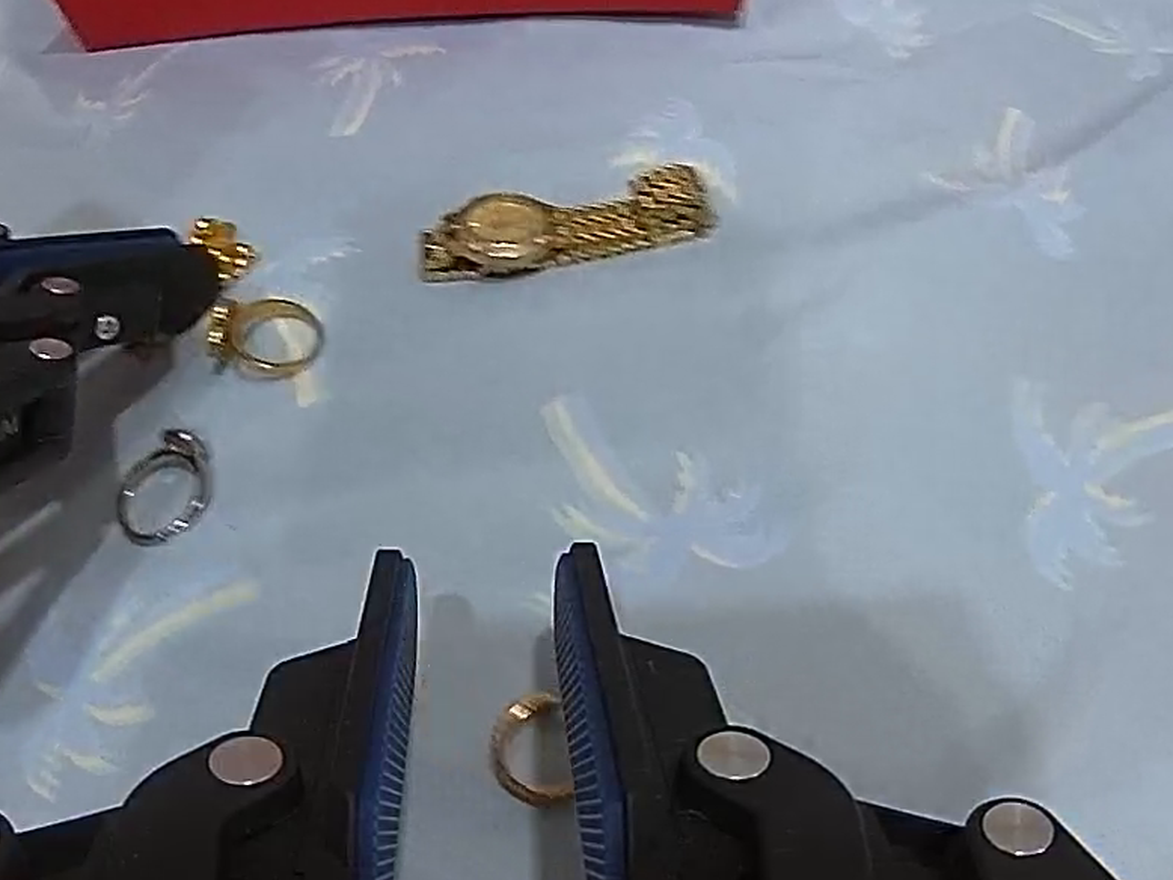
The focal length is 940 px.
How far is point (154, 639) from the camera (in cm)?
15.5
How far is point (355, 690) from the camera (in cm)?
8.9
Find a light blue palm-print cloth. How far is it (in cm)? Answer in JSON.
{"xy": [1160, 395], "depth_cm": 15.2}
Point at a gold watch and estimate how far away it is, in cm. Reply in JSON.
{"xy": [498, 232], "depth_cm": 20.2}
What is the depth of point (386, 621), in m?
0.102
